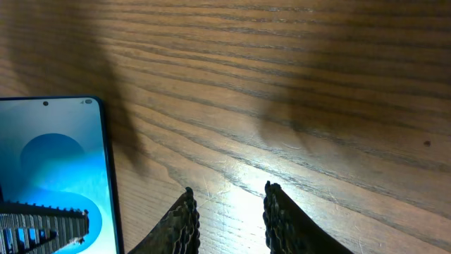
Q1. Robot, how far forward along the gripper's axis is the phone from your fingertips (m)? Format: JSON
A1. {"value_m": 0.069}

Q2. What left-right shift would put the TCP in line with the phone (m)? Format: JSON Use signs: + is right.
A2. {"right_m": -0.128}

